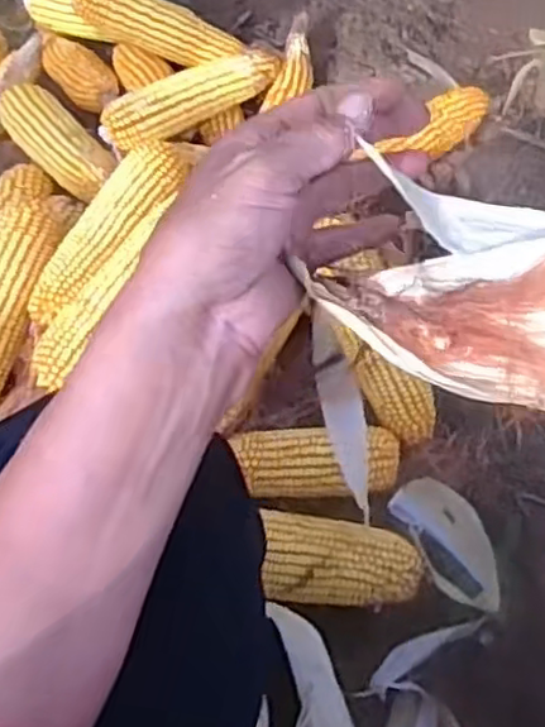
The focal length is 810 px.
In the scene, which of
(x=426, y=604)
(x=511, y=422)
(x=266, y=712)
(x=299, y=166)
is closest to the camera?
(x=299, y=166)

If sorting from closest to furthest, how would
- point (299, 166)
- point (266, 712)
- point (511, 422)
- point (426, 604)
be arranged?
point (299, 166)
point (266, 712)
point (426, 604)
point (511, 422)

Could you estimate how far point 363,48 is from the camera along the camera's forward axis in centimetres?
88.3

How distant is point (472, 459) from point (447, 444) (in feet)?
0.091

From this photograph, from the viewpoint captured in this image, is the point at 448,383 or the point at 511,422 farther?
the point at 511,422

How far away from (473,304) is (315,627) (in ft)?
1.401

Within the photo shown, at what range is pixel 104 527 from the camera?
31.1 cm

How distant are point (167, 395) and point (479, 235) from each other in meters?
0.139

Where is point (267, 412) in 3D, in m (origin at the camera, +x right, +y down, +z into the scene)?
(-0.001, 0.040, 0.730)

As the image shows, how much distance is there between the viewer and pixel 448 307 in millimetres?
313

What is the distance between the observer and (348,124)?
12.21 inches

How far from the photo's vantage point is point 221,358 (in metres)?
0.314

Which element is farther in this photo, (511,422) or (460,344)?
(511,422)

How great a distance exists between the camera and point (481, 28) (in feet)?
3.062

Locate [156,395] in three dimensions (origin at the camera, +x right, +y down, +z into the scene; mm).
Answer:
(-40, 10, 306)

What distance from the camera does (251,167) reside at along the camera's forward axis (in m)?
0.295

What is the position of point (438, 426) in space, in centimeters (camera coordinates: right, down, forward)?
(15.3, 5.5, 74.1)

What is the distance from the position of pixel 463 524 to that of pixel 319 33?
0.564 m

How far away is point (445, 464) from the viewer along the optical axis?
0.742m

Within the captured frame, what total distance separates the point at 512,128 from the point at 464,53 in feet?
0.415

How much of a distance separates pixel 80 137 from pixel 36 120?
62 mm

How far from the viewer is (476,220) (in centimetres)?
32.8

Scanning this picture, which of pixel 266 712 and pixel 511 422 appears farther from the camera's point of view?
pixel 511 422
